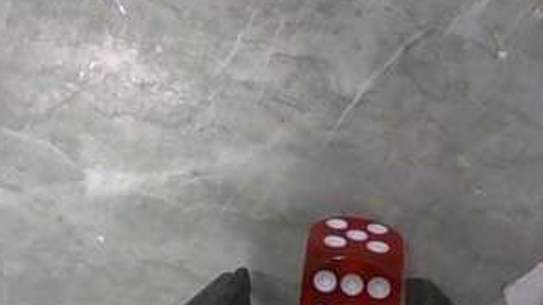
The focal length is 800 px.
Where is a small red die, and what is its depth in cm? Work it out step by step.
Pixel: (353, 267)
Edges: (301, 276), (403, 282)
Span in the image = √((403 - 301)² + (282 - 276)²) = 102 px
Physical span ≈ 1.8 cm
Distance = focal length × physical span / span in the image = 800 × 1.8 / 102 = 14.1 cm
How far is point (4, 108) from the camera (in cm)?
14.6
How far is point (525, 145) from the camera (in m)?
0.147
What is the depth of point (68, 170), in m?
0.150
